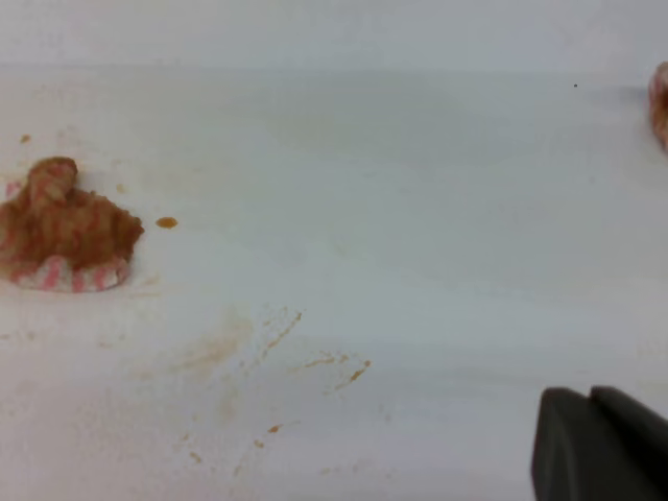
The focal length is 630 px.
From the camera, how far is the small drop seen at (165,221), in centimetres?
39.6
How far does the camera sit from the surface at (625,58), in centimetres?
55.7
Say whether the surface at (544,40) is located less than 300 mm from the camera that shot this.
No
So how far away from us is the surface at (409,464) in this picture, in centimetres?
27.8
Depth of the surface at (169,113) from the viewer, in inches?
19.7
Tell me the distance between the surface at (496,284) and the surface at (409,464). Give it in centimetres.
13.4
